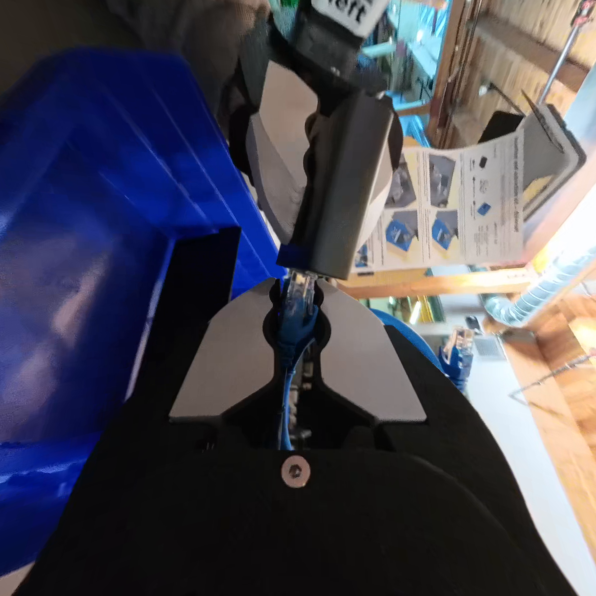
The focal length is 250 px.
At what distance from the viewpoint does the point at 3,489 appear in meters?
0.09

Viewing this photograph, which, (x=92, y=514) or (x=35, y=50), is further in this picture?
(x=35, y=50)

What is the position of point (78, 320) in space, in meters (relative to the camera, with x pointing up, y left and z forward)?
(-0.015, 0.151, 0.172)

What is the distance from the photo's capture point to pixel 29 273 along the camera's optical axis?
0.483 ft

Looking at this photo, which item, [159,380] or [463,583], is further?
[159,380]

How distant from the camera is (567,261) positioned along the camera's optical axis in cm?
200.6

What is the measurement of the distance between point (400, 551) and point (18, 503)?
0.398 feet

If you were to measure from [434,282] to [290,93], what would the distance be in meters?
3.28

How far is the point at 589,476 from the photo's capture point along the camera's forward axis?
269.0 cm

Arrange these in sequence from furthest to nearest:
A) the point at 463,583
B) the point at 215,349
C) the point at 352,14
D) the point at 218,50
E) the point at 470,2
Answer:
the point at 470,2 > the point at 218,50 > the point at 352,14 > the point at 215,349 > the point at 463,583

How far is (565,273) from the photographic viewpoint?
2067 mm

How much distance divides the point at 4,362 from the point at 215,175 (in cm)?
17.5

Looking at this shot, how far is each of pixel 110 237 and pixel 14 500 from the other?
0.17 m

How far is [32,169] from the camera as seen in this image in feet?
0.36

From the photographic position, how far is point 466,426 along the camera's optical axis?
0.203ft

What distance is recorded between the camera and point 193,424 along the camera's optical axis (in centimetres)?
6.2

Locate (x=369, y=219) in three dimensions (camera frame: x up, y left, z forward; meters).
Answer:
(0.035, -0.031, 0.110)
